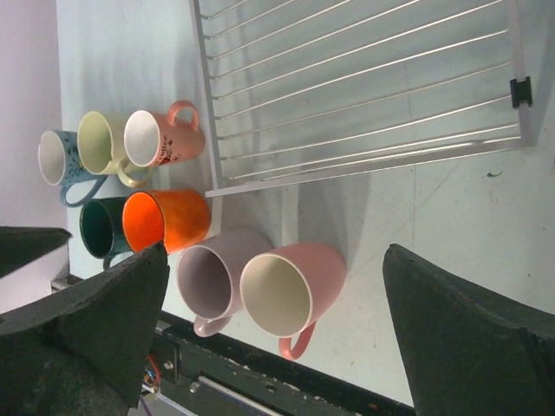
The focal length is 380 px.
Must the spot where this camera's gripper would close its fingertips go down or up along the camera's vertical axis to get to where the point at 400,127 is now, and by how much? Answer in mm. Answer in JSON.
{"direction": "up", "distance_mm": 97}

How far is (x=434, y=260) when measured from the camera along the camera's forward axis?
36.6 cm

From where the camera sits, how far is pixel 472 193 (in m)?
0.341

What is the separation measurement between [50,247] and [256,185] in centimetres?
21.2

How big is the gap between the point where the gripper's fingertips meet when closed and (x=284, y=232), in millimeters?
314

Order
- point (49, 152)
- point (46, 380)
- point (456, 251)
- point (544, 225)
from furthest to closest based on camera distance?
point (49, 152) > point (456, 251) > point (544, 225) > point (46, 380)

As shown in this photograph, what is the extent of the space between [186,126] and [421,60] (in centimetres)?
28.8

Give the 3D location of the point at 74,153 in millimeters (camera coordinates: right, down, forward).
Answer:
(-296, -79, 541)

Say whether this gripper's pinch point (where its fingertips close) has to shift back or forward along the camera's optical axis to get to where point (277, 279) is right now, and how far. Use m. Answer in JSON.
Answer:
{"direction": "forward", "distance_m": 0.243}

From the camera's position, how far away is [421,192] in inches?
14.40

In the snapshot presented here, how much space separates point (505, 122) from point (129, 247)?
0.457 metres

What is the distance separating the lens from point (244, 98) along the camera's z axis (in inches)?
18.64

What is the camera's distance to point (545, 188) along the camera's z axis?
0.309 meters

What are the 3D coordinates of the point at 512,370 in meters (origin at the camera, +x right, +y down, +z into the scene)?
(0.043, 0.030, 0.067)

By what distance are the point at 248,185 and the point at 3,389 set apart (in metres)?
0.364

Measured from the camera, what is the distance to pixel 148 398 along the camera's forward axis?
65.6 centimetres

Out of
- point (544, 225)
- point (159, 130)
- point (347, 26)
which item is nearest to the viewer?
point (544, 225)

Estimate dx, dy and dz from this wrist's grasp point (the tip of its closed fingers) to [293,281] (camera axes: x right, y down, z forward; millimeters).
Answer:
(18, 61, 251)

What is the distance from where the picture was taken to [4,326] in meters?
0.071

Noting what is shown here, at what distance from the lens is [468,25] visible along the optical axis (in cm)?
32.7

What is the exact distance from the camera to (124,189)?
24.97 inches

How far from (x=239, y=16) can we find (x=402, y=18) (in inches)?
8.11

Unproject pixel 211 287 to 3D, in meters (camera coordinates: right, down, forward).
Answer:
(-0.086, 0.103, 0.484)

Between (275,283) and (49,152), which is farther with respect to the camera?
(49,152)

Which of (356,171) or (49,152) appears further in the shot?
(49,152)

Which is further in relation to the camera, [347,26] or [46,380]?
[347,26]

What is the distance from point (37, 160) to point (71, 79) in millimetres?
199
